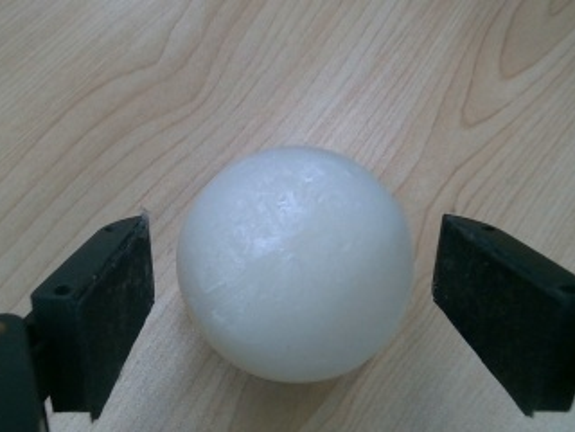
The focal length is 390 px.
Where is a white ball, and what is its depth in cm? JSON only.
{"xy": [293, 249], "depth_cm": 10.1}
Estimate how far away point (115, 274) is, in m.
0.08
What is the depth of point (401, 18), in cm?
16.4
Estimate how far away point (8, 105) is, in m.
0.16
